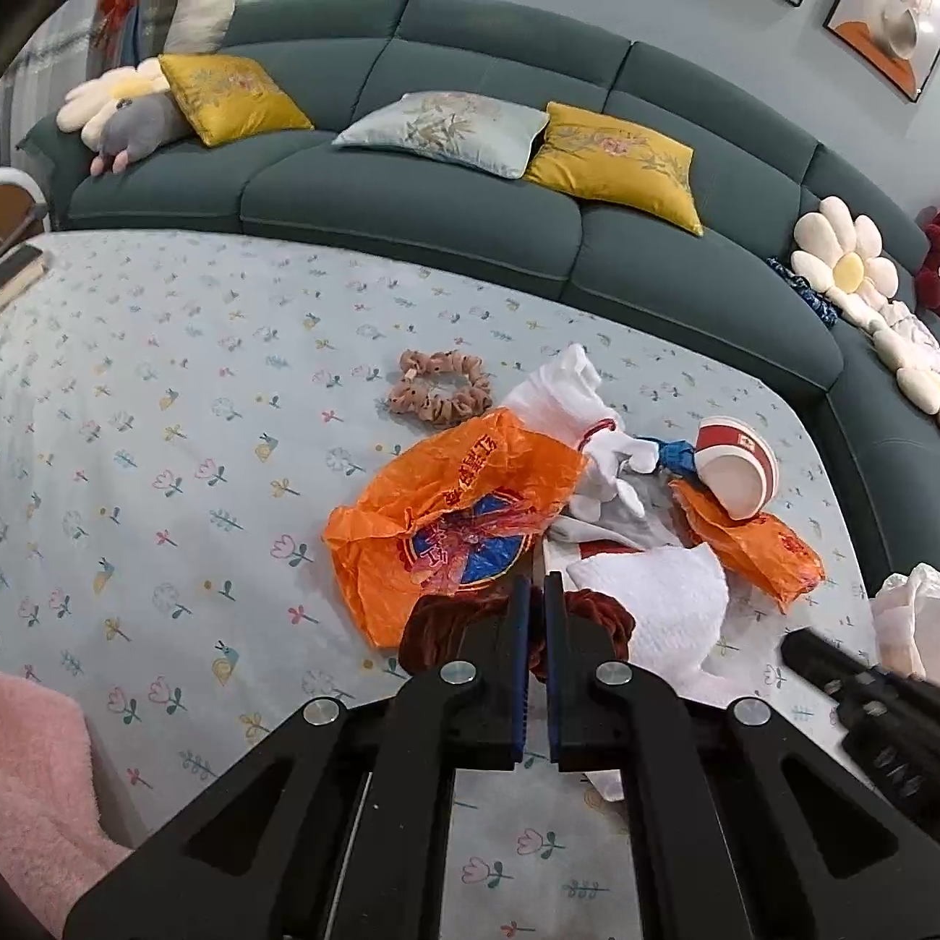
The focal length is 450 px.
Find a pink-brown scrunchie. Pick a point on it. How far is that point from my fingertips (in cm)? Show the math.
Where the fingertips would meet: at (536, 585), depth ≈ 13.1 cm
Pink-brown scrunchie: at (412, 396), depth ≈ 28.9 cm
Ahead = object depth − fingertip depth = 28.9 − 13.1 = 15.8 cm
Right of the fingertips ≈ -8.3 cm
Down from the fingertips ≈ -8.4 cm
Distance = √(ahead² + right² + down²) = √(15.8² + (-8.3)² + (-8.4)²) = 19.7 cm
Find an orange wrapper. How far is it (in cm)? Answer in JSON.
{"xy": [761, 549], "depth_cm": 25.5}
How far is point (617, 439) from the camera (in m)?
0.294
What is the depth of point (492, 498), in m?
0.251
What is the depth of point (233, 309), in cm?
30.7
